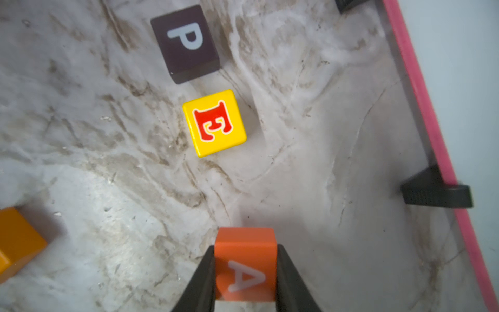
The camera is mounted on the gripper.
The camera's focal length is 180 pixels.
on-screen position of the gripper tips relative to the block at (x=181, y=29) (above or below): below
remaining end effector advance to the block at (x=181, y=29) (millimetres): 53
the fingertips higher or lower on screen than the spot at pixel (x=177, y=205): lower
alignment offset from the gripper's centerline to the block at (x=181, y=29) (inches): left by 1.5, up by 4.0
